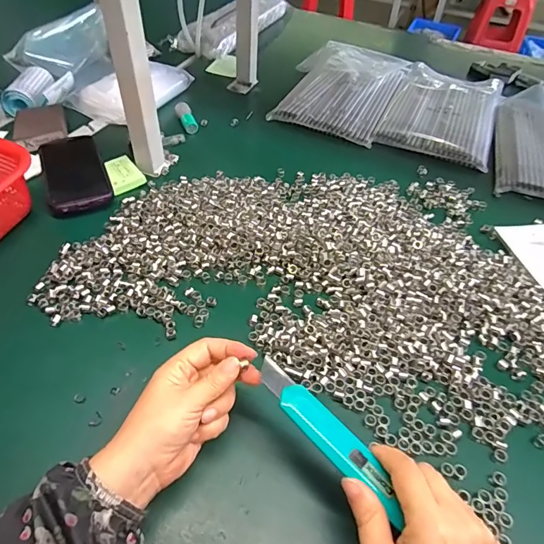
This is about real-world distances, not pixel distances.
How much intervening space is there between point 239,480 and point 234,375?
87mm

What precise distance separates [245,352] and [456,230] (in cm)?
36.7

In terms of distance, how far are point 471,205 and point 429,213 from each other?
71 mm

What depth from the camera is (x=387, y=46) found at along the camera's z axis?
3.540 ft

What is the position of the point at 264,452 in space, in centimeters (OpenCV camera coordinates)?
(-0.6, 15.0, 35.4)

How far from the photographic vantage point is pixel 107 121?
71.1 cm

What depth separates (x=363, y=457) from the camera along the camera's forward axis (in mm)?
290

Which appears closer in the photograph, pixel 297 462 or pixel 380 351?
pixel 297 462

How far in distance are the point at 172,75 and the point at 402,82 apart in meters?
0.444

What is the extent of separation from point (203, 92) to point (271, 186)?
35.0 centimetres

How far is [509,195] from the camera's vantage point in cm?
63.9

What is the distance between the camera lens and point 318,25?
114.5 centimetres

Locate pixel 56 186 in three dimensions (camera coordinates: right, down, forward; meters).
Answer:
(-0.290, -0.115, 0.572)

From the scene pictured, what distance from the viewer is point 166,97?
75.4cm

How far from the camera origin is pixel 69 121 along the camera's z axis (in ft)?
2.395

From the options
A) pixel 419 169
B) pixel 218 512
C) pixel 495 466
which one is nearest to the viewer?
pixel 218 512

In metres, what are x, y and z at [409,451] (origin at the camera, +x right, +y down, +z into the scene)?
(0.117, 0.152, 0.360)

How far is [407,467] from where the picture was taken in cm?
26.8

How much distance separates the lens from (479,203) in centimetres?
61.2

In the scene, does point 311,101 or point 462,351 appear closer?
point 462,351

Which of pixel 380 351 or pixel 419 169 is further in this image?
pixel 419 169

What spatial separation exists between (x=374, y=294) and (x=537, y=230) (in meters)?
0.275

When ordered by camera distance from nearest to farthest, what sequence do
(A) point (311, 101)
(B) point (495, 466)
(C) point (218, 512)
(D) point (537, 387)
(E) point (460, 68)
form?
1. (C) point (218, 512)
2. (B) point (495, 466)
3. (D) point (537, 387)
4. (A) point (311, 101)
5. (E) point (460, 68)
